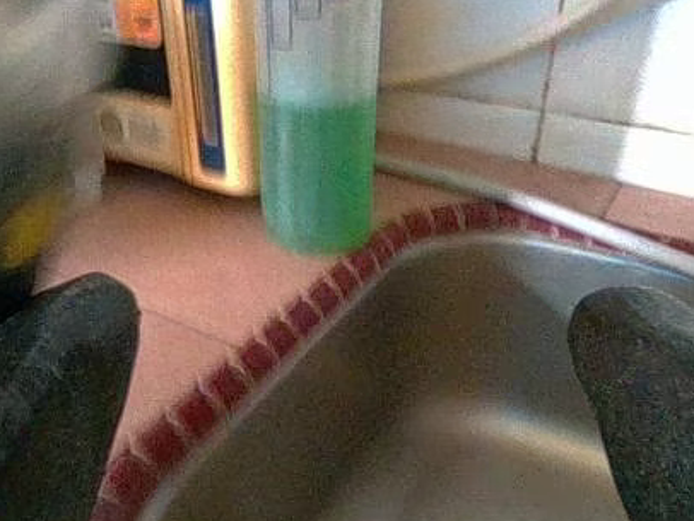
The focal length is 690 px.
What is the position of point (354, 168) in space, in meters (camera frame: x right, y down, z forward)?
(0.003, -0.046, 0.344)

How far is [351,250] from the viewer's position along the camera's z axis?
36.9 cm

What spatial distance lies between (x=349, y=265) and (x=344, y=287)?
0.016m

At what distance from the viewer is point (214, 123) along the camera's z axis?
0.360m

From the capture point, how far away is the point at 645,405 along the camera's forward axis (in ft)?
0.276

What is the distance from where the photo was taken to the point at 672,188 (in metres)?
0.441

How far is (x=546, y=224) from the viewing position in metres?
0.406

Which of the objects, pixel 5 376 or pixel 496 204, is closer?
pixel 5 376

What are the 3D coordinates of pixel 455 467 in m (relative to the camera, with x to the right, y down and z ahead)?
(0.067, 0.129, 0.431)

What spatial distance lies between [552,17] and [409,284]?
0.614 feet

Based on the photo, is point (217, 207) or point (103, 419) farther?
point (217, 207)

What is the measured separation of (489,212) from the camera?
1.371 feet

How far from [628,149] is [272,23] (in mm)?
254

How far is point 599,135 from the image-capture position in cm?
44.8

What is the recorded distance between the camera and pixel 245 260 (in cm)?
35.7

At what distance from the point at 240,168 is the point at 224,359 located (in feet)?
0.390
